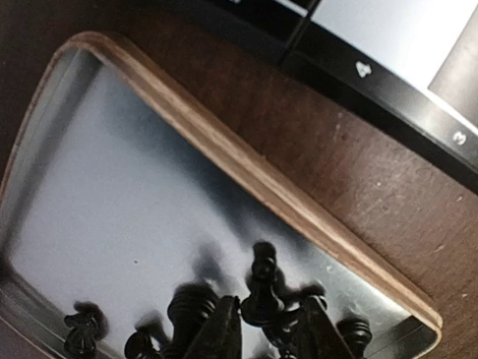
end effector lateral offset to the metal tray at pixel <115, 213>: left by 5.5 centimeters
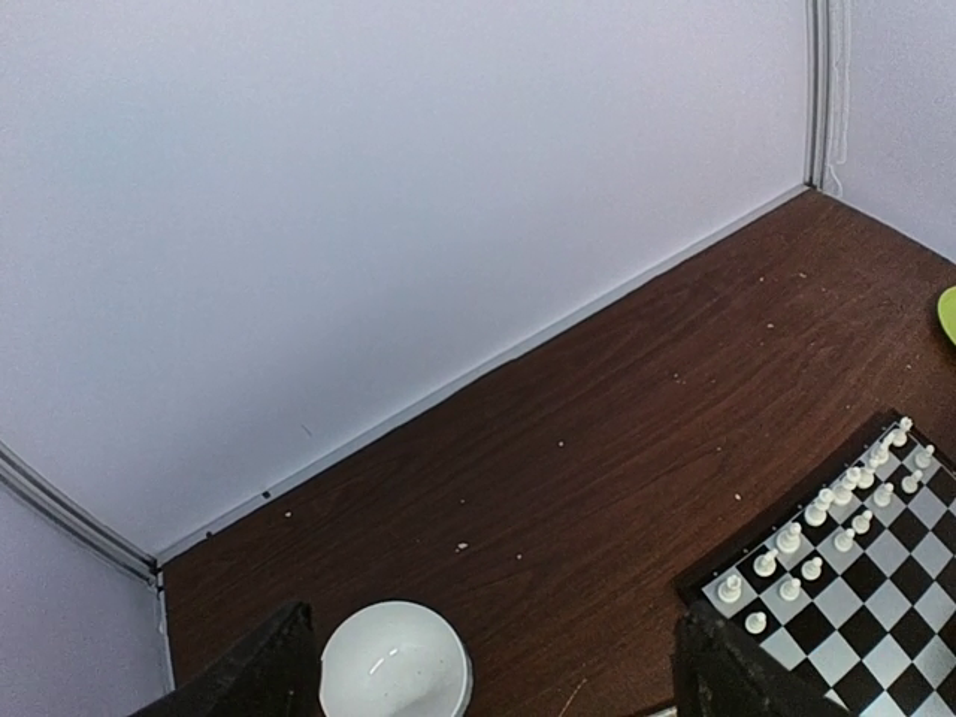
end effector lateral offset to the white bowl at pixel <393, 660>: left by 8.1 centimeters
